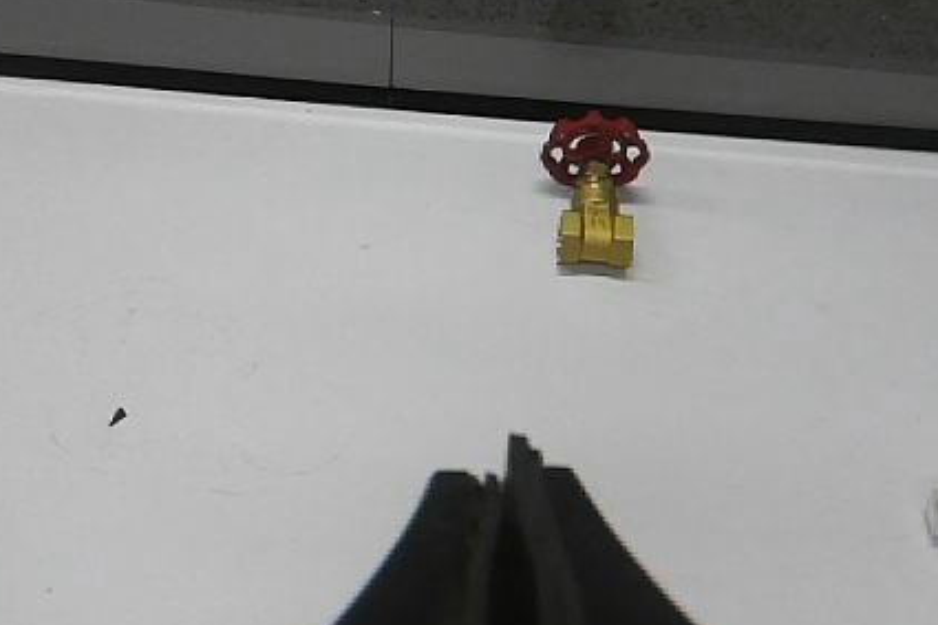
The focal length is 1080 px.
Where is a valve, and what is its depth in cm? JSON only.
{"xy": [597, 153], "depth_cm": 52.7}
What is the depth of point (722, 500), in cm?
41.3
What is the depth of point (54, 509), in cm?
38.7
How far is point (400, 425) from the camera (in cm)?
42.9
